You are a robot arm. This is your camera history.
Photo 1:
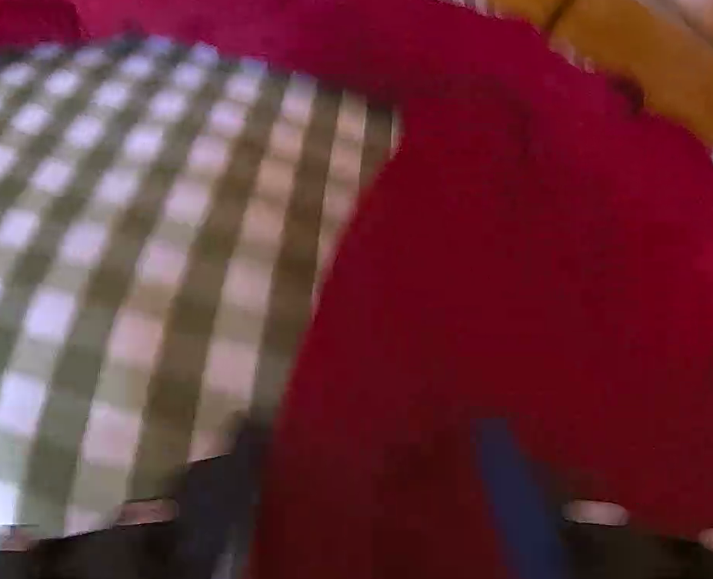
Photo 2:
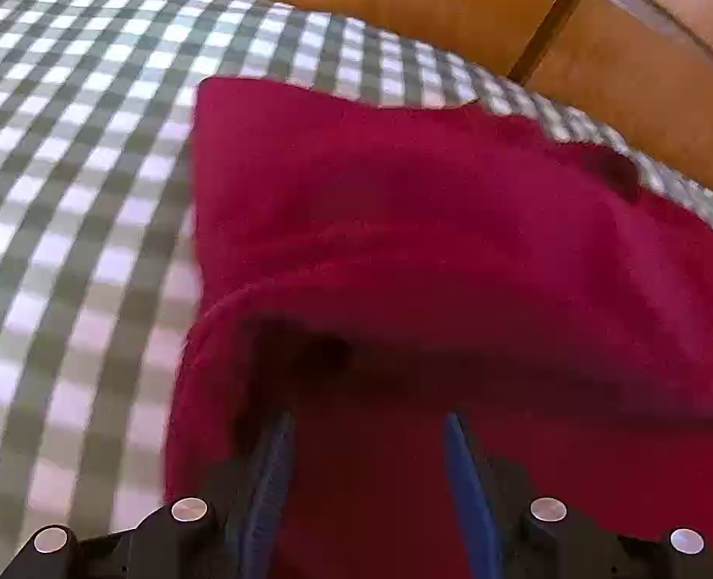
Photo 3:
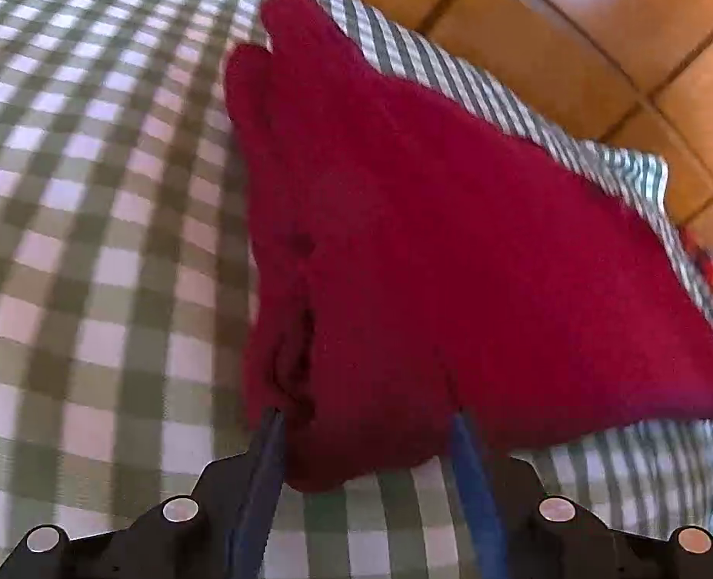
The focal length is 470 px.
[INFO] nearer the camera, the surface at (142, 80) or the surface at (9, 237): the surface at (9, 237)
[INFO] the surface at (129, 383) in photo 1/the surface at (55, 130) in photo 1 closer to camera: the surface at (129, 383) in photo 1
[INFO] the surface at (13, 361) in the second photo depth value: 132 mm
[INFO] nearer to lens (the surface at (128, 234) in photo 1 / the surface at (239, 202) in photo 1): the surface at (128, 234) in photo 1
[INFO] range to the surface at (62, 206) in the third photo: 150 mm
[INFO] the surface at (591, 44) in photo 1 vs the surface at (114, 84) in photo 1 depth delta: 288 mm
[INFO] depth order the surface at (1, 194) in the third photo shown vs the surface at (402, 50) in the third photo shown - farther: the surface at (402, 50) in the third photo shown
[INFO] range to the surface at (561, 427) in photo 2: 179 mm
